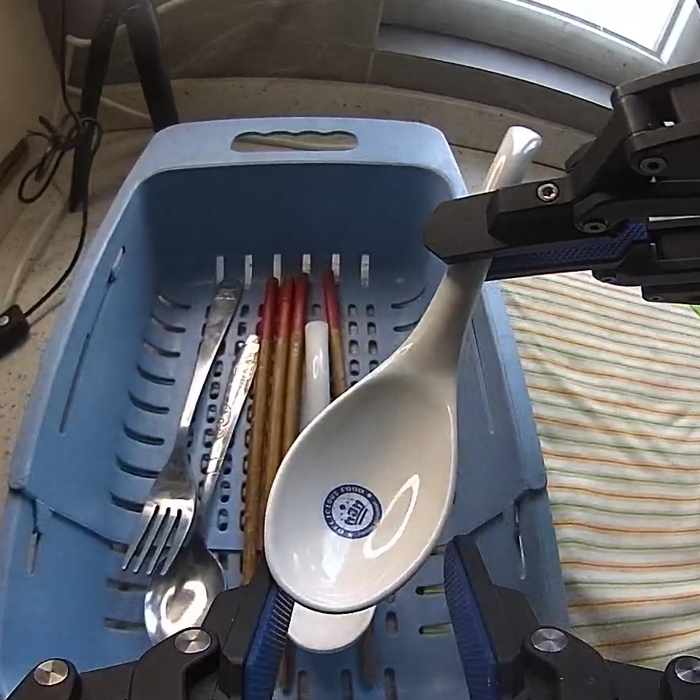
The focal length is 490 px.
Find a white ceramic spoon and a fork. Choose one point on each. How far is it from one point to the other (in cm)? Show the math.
White ceramic spoon: pixel (364, 483), depth ~ 11.8 cm
Fork: pixel (171, 502), depth ~ 19.9 cm
Gap across the image ~ 8.9 cm
Depth gap = 19.9 - 11.8 = 8.1 cm
Total distance = sqrt(gap across the image**2 + depth gap**2) = sqrt(8.9**2 + 8.1**2) = 12.0 cm
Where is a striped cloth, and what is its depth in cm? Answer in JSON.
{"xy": [680, 558], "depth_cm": 19.6}
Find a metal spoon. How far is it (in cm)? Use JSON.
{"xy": [175, 605], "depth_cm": 17.0}
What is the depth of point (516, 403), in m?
0.156
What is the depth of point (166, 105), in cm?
24.4
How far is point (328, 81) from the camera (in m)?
0.351
